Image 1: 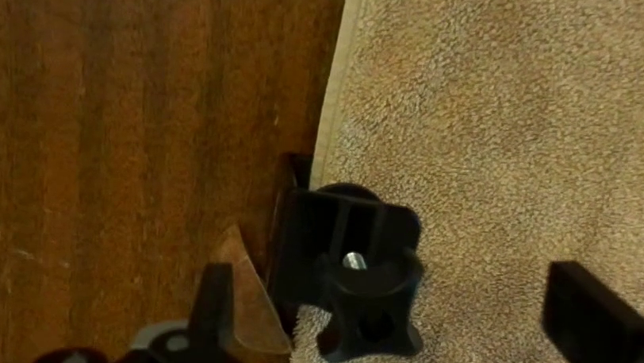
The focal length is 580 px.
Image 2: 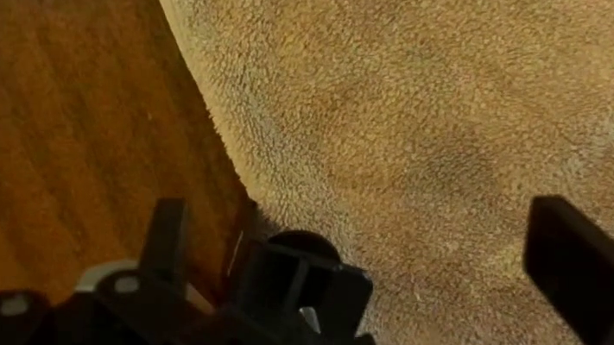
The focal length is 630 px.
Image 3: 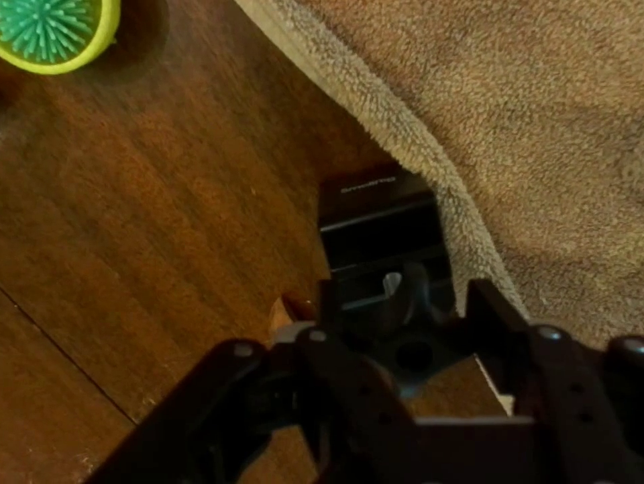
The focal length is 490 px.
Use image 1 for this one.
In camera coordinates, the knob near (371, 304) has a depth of 220 mm.
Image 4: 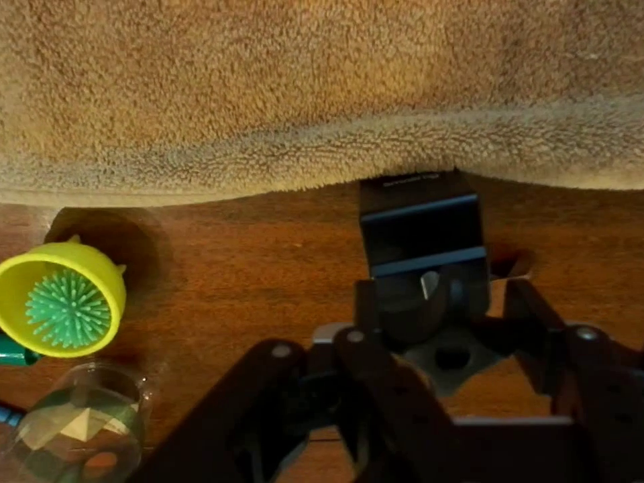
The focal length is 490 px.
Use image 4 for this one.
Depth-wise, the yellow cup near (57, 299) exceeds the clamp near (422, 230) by 72 mm.
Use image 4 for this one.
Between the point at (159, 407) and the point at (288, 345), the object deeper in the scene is the point at (159, 407).
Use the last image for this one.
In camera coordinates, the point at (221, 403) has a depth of 100 mm.
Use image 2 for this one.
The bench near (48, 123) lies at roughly 291 mm from the camera.
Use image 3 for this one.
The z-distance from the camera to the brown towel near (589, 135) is 232 mm.
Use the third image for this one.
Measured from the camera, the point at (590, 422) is 87 mm away.
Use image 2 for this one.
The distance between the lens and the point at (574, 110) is 313 mm.
